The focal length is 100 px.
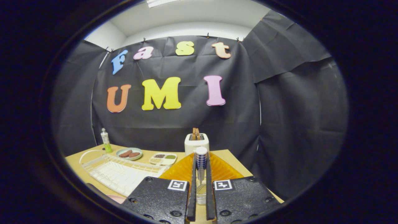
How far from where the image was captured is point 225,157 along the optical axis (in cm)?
53.8

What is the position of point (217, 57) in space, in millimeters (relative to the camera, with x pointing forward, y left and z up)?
(847, -154, 660)

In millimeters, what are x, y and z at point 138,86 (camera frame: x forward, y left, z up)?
(735, 568, 283)

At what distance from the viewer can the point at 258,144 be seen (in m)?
0.788

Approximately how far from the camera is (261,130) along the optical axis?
0.768 meters

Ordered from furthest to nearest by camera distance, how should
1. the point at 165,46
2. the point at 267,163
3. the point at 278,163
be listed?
the point at 165,46 > the point at 267,163 > the point at 278,163

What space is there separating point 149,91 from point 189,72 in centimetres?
39.3

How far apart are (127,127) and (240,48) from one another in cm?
155.5

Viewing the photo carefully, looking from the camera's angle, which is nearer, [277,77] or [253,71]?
[277,77]

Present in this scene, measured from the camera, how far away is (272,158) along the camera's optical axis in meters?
0.566

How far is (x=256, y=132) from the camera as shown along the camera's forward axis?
0.802 m

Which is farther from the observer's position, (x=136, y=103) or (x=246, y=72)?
(x=246, y=72)

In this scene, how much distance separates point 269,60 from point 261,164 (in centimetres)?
102.6

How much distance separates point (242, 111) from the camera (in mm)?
833

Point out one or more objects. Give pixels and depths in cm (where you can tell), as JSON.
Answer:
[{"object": "tabletop", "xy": [76, 163]}, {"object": "toaster", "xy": [196, 143], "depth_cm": 44.4}, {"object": "spoon", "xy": [201, 161]}, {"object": "plate", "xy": [129, 155], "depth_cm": 48.9}, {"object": "rack", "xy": [121, 172]}]

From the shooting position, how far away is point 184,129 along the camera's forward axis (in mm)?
783

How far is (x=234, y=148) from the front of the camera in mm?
822

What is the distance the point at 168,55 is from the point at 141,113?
0.674 metres
